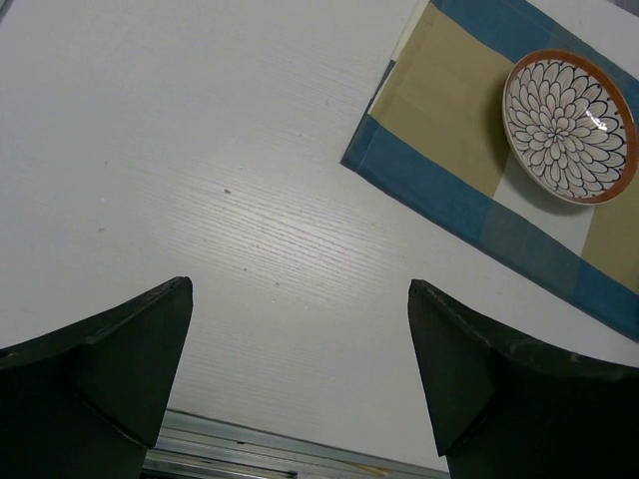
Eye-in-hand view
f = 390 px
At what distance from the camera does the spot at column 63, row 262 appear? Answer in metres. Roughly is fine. 0.34 m
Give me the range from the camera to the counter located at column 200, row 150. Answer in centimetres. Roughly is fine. 39 cm
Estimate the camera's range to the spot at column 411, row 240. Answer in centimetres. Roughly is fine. 43 cm
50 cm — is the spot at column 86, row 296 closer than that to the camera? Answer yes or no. yes
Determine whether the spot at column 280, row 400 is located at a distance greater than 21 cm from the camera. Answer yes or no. yes
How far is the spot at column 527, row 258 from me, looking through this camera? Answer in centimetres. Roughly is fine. 46 cm
